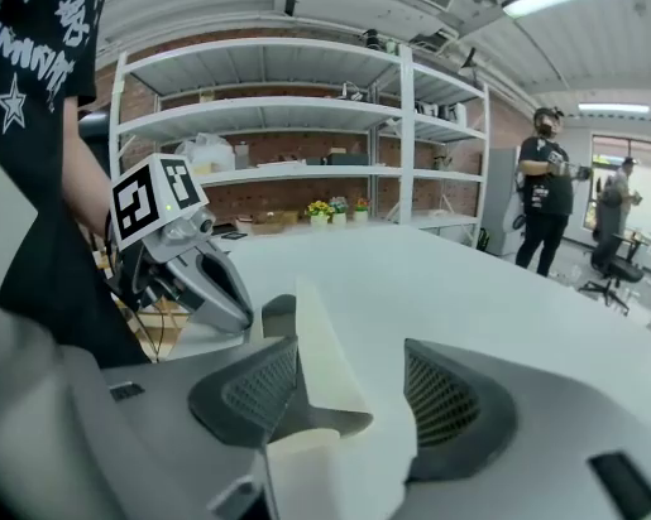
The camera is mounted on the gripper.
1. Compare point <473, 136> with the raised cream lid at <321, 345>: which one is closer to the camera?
raised cream lid at <321, 345>
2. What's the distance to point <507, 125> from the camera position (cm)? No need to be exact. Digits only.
197
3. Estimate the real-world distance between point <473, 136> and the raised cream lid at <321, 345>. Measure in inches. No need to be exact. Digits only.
87
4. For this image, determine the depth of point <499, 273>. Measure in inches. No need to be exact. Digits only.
11
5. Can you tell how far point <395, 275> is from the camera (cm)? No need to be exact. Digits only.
34
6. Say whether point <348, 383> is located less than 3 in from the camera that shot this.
no
